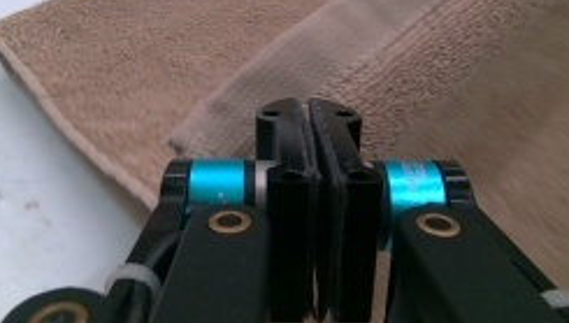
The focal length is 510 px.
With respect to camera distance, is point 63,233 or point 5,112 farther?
point 5,112

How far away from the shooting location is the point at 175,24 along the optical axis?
0.843 ft

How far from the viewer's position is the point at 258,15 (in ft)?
0.868

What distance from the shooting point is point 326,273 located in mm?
90

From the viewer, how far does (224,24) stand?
0.852ft

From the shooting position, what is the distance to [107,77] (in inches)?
9.14

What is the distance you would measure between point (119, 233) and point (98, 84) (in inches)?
3.04

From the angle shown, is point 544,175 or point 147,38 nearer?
point 544,175

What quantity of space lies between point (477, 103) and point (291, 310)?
0.609ft

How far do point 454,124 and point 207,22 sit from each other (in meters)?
0.133

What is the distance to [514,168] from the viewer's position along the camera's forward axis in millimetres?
222

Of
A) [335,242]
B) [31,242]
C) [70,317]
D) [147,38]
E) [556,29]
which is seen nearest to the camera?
[70,317]

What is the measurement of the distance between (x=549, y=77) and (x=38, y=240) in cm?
24.4

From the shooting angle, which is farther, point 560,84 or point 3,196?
point 560,84

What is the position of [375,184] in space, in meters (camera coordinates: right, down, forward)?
(0.014, 0.003, 0.080)

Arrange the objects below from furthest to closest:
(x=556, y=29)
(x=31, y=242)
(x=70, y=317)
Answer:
(x=556, y=29) > (x=31, y=242) > (x=70, y=317)

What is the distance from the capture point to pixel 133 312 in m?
0.062

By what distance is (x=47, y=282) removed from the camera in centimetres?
17.9

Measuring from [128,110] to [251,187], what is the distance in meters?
0.154

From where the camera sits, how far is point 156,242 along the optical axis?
7.5cm

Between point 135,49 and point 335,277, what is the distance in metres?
0.193

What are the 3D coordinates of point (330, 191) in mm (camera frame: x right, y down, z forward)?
(7, 5, 83)

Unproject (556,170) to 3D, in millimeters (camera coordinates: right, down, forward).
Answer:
(116, 3, 223)
